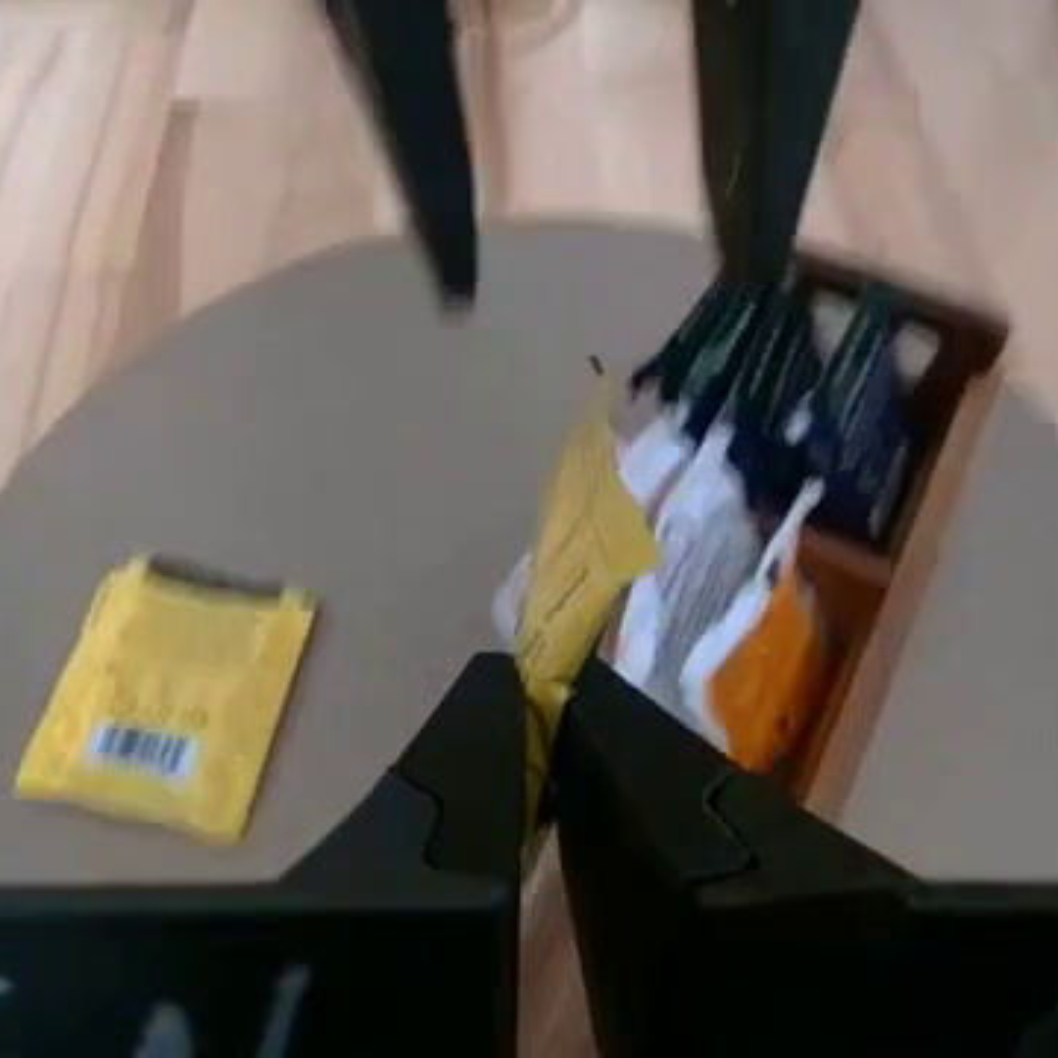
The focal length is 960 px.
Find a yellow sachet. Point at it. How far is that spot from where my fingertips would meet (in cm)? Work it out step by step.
Where the fingertips would meet: pixel (539, 704), depth ≈ 11.0 cm
Yellow sachet: pixel (145, 750), depth ≈ 26.1 cm
Forward = object depth − fingertip depth = 26.1 − 11.0 = 15.1 cm
Right of the fingertips ≈ -9.4 cm
Down from the fingertips ≈ 3.9 cm
Total distance = √(forward² + right² + down²) = √(15.1² + (-9.4)² + 3.9²) = 18.2 cm
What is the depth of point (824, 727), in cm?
22.2
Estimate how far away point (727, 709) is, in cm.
20.2
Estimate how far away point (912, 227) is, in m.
0.367
